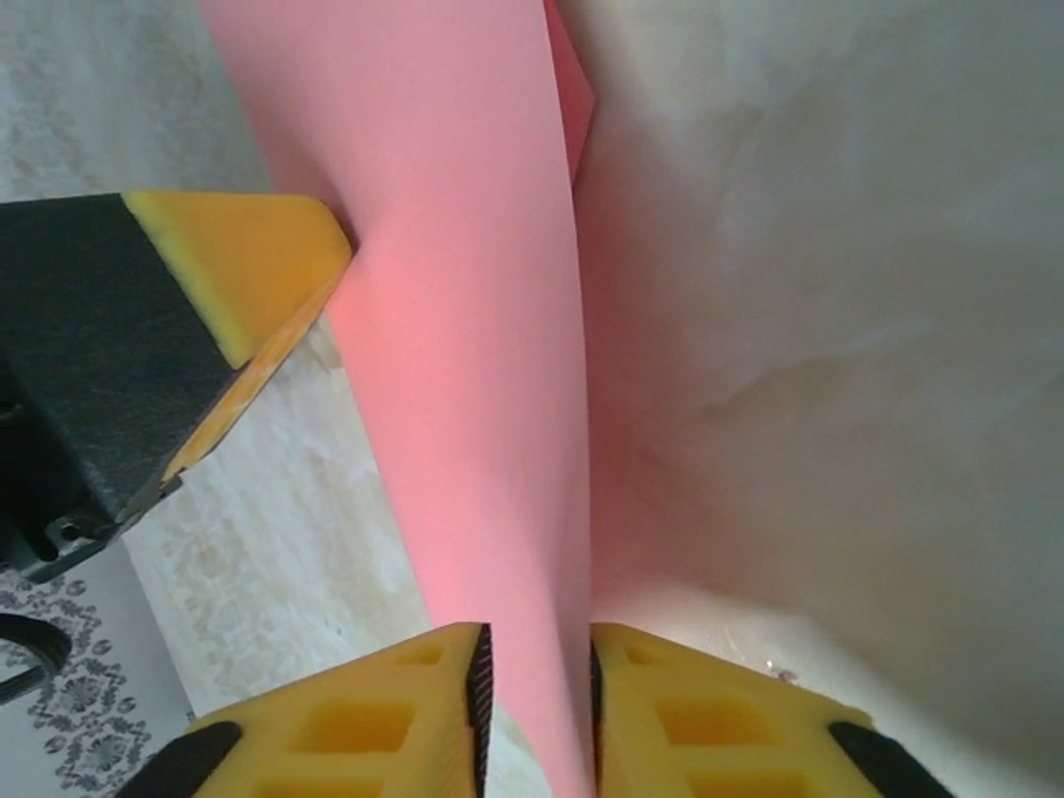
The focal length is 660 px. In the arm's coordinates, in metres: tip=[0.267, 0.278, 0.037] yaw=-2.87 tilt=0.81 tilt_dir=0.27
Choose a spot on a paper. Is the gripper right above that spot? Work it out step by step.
Paper: pixel (474, 333)
Spot straight below the gripper: (651, 567)
Offset right in the picture ≈ -0.040 m
Offset up in the picture ≈ 0.032 m
Picture right, in the arm's axes = (cos(yaw), sin(yaw)) = (cos(-2.87), sin(-2.87)) = (-0.963, -0.268)
Picture up, in the arm's axes = (-sin(yaw), cos(yaw)) = (0.268, -0.963)
Move = offset right × picture right + offset up × picture up = -0.040 × (-0.963, -0.268) + 0.032 × (0.268, -0.963) = (0.047, -0.020) m
New position = tip + move = (0.267, 0.278) + (0.047, -0.020) = (0.314, 0.258) m
Distance to move = √(0.047² + (-0.020)²) = 0.051 m
Lined up (within 0.02 m)? 0.051 ≥ 0.02, so no
